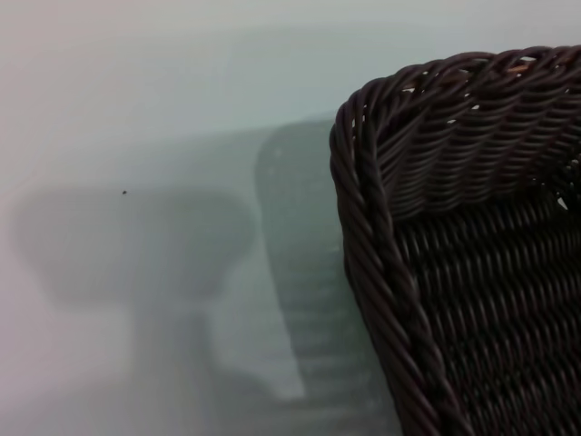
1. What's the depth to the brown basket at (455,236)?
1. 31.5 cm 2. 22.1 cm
1. 31.5 cm
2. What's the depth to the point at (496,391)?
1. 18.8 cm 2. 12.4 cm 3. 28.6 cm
3. 28.6 cm
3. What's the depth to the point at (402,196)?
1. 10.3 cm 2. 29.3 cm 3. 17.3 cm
2. 29.3 cm
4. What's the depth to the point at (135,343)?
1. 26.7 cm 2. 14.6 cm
1. 26.7 cm
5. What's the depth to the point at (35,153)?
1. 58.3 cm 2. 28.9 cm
2. 28.9 cm
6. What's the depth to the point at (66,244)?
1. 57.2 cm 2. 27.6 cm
2. 27.6 cm
